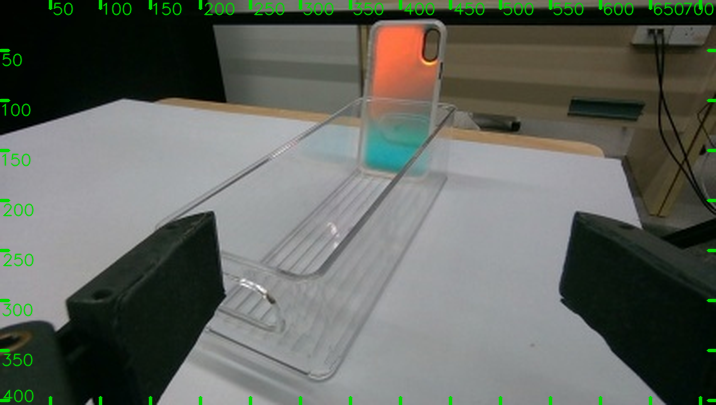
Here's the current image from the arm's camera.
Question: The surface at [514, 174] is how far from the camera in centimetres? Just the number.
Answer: 37.4

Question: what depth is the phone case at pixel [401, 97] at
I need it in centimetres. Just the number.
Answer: 35.6

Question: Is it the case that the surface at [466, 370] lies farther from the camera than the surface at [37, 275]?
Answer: No.

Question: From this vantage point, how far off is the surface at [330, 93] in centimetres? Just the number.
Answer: 167.3

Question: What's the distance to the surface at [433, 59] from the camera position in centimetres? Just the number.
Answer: 33.8

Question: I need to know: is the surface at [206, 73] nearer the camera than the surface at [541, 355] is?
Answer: No.

